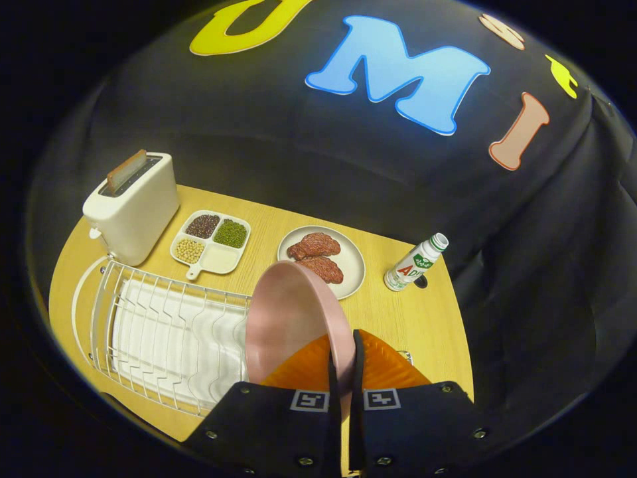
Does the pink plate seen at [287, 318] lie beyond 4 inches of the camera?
Yes

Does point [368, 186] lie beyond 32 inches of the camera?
No

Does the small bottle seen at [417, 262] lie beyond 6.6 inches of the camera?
Yes

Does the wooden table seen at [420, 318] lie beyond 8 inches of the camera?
Yes

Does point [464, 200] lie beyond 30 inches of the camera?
No

